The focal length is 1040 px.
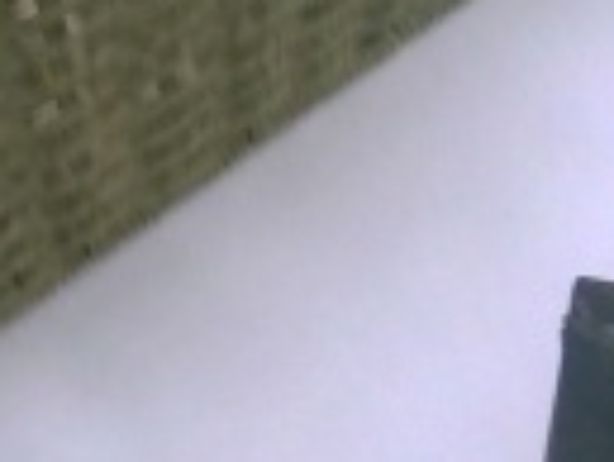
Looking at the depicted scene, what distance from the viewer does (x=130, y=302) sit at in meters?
0.248

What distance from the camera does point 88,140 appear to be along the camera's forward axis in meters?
0.220

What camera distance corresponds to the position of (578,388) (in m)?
0.096

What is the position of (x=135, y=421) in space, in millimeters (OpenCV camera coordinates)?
(-39, 43, 230)

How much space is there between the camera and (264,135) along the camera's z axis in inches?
10.86

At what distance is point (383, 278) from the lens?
0.258 m

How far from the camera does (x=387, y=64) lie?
30.0cm

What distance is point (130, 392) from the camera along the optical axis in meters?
0.234

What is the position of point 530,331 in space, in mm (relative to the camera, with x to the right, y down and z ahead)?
(49, 23, 252)

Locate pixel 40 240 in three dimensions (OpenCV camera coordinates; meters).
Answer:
(-0.061, 0.002, 0.230)

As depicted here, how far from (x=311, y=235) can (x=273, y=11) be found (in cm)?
5.6

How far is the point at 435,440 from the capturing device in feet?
0.767

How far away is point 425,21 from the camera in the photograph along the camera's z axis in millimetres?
304

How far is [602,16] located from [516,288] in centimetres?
9.8

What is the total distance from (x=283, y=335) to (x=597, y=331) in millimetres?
156
